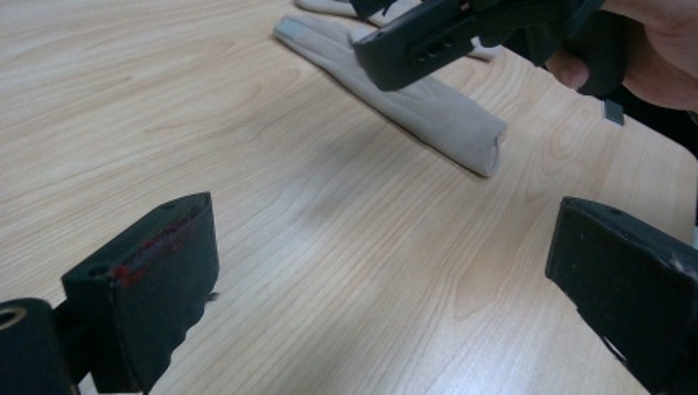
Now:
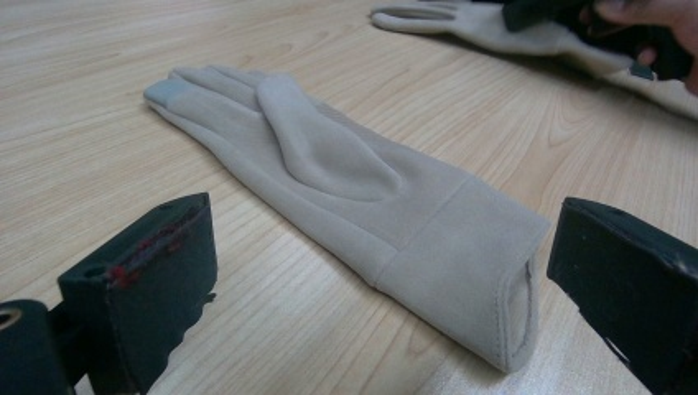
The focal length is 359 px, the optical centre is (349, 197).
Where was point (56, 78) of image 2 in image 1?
[74, 110]
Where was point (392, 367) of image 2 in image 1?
out of view
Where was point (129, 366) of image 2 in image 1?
on the gripper
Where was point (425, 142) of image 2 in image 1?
[420, 197]
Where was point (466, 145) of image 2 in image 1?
[456, 201]
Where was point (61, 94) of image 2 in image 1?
[82, 131]
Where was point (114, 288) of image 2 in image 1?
on the gripper
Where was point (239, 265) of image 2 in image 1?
[264, 329]
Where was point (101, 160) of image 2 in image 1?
[131, 213]
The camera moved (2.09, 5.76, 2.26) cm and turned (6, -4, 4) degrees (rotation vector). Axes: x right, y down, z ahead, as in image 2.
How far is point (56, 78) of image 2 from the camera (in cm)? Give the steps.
Same point in image 1: (74, 110)
Lens distortion: small
Without the rotation = (74, 110) rotated by (-6, 4, -4) degrees = (112, 169)
Parallax in y = 169 - 78 = 91 px
Pixels from centre = 169 - 197 = -28 px
Depth = (focal length * move down - pixels from centre * move ahead) / parallax = (359 * 5.76 - (-28) * 2.26) / 91 = (2067.84 - (-63.28)) / 91 = 2131.12 / 91 = 23.4 cm
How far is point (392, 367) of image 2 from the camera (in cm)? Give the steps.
Same point in image 1: out of view, so can't triangulate
Depth by eye ~ 12.6 cm
